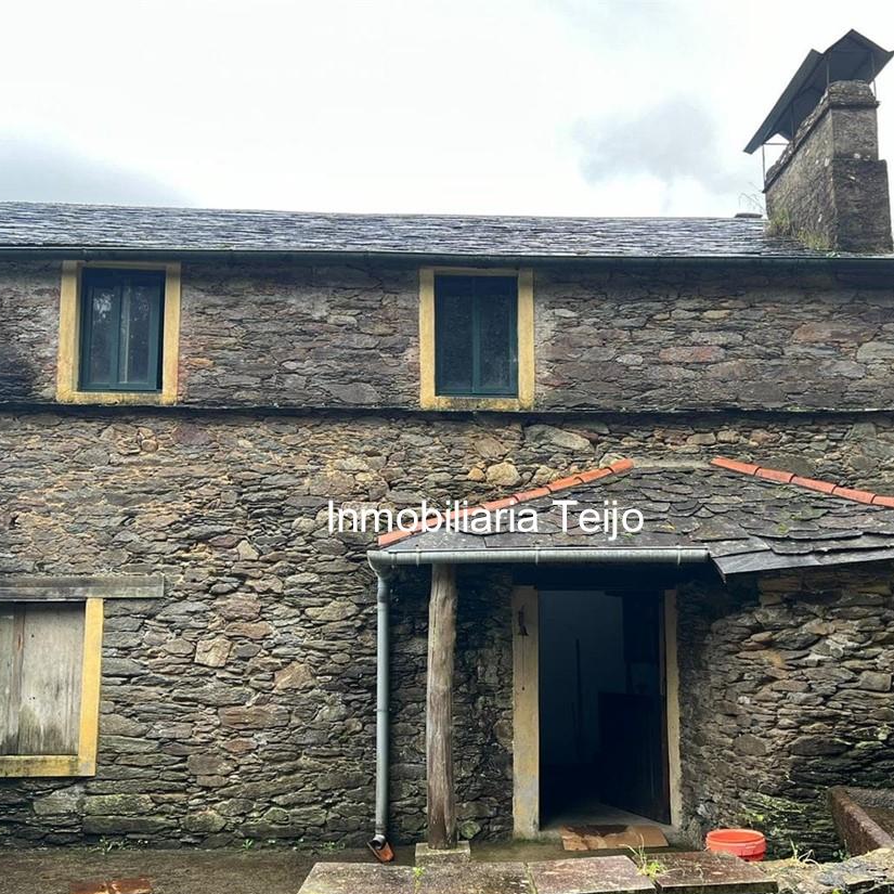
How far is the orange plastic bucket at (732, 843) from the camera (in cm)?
512.5
